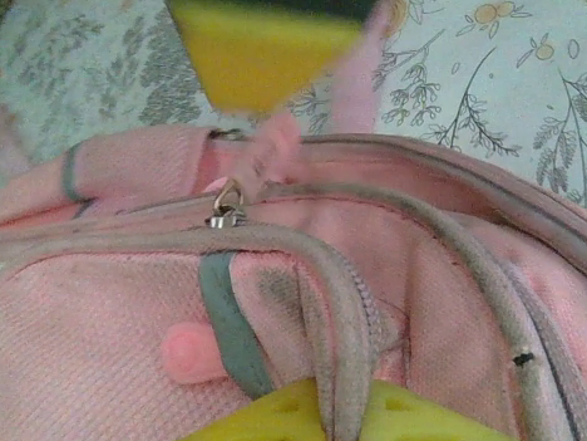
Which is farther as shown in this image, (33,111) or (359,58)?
(33,111)

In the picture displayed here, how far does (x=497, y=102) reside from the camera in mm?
221

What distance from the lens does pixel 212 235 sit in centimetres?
11.4

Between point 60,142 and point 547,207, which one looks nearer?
point 547,207

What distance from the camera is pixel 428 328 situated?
109 mm

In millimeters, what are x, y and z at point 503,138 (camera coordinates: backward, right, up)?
(-212, 94, 37)

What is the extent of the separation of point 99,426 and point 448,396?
84 mm

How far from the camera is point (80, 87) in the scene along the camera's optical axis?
0.416m

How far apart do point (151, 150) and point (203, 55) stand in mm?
166

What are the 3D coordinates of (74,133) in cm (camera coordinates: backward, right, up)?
(-39.0, -16.7, 6.6)

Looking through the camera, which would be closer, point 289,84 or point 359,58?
point 289,84

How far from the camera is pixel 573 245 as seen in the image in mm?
113

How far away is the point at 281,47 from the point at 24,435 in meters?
0.115

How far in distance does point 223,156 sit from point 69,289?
118 millimetres

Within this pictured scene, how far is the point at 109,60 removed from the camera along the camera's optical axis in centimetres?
41.2

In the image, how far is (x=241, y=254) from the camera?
11.0cm

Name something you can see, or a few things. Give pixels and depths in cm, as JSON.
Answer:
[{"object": "backpack", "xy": [69, 343], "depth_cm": 13.1}]

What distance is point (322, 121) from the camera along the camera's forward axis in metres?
0.270
